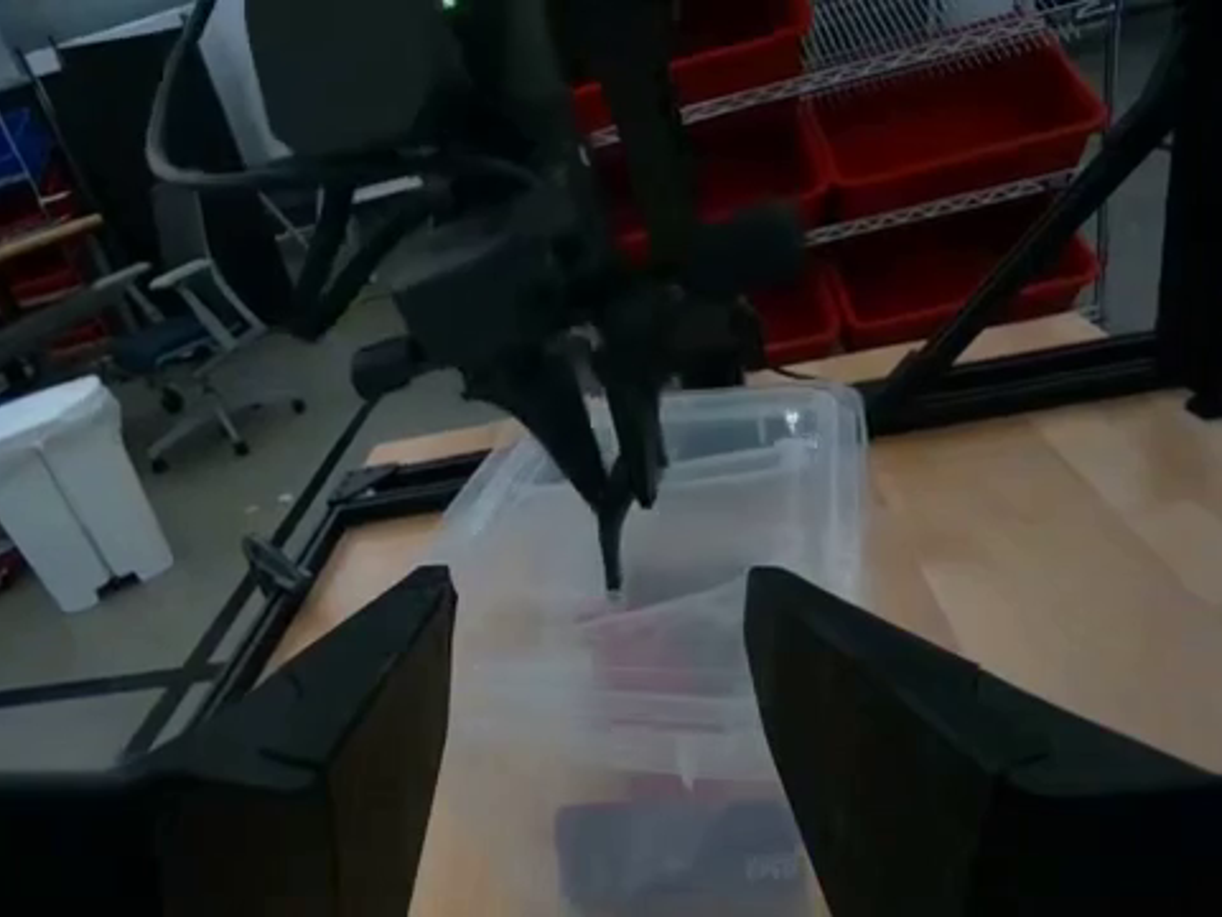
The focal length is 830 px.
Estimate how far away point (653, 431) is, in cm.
32.7
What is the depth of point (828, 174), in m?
1.807
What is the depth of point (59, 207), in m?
4.140
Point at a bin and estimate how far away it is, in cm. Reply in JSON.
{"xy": [39, 457], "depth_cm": 226.9}
